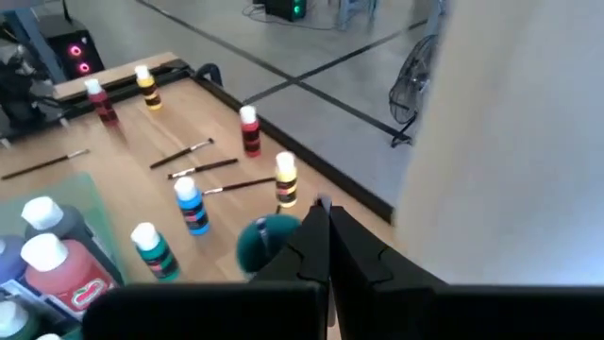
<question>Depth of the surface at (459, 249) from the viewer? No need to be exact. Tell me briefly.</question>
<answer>Around 0.2 m.</answer>
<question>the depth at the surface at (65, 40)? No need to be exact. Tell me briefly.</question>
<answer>Maybe 2.0 m.</answer>
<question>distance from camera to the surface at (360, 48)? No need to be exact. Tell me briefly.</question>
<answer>Approximately 3.0 m.</answer>
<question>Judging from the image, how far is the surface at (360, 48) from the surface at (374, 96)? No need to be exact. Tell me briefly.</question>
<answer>Roughly 0.9 m in a straight line.</answer>
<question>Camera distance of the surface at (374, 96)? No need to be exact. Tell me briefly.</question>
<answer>2.4 m or so.</answer>
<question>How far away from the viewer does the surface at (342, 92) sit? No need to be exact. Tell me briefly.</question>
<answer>2.4 m.</answer>
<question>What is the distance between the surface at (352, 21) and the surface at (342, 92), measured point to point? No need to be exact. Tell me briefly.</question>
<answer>Somewhere around 1.6 m.</answer>
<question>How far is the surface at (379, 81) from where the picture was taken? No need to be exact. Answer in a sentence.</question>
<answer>I'd estimate 2.5 m.</answer>
